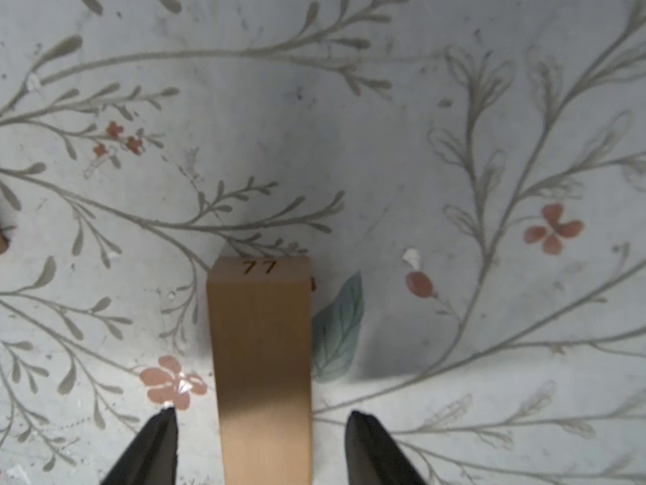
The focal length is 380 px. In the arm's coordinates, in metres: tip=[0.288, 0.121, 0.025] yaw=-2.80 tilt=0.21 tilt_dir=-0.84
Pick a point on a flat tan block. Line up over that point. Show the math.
Flat tan block: at (261, 357)
Spot straight below the gripper: (270, 426)
Offset right in the image ≈ -0.002 m
Offset up in the image ≈ 0.020 m
Image right, in the arm's axes = (cos(yaw), sin(yaw)) = (cos(-2.80), sin(-2.80)) = (-0.942, -0.335)
Image up, in the arm's axes = (-sin(yaw), cos(yaw)) = (0.335, -0.942)
Move = offset right × image right + offset up × image up = -0.002 × (-0.942, -0.335) + 0.020 × (0.335, -0.942) = (0.009, -0.018) m
New position = tip + move = (0.288, 0.121) + (0.009, -0.018) = (0.297, 0.103) m
Length of the move = √(0.009² + (-0.018)²) = 0.02012 m
Lined up to begin with (within 0.02 m)? 0.02012 ≥ 0.02, so no
